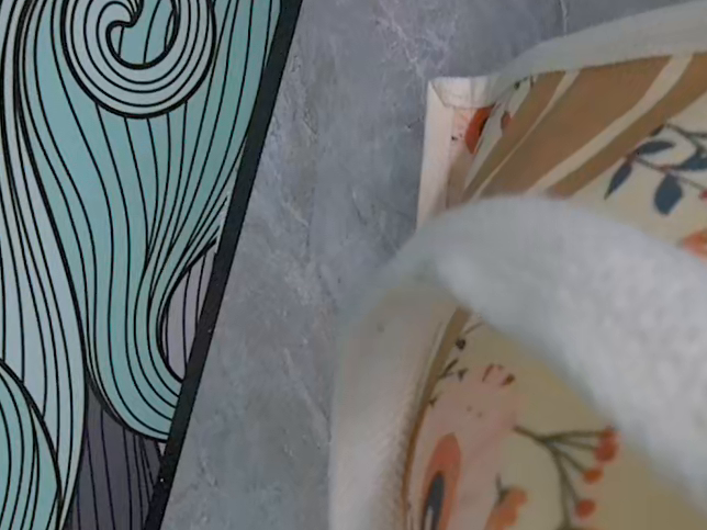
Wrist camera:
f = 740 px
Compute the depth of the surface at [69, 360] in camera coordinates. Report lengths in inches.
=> 22.2
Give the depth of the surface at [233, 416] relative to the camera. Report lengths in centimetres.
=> 58.3
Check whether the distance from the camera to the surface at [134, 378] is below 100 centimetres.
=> Yes.
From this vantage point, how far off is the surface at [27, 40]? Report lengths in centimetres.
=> 50.1
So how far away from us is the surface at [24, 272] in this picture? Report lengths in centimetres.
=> 53.2
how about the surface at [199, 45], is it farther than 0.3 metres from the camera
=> Yes.
